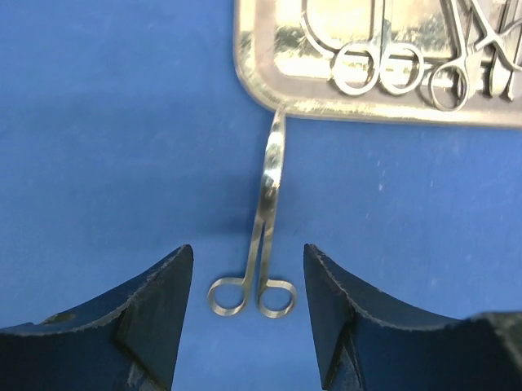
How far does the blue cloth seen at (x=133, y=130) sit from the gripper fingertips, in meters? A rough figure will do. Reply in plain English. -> Estimated at 0.10 m.
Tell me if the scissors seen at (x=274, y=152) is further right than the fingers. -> Yes
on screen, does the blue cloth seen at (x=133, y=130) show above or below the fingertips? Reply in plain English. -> In the picture, the blue cloth seen at (x=133, y=130) is above the fingertips.
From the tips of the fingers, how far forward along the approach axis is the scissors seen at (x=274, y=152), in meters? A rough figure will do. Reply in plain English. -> 0.06 m in the pointing direction.
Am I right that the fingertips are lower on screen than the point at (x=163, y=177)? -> Yes.
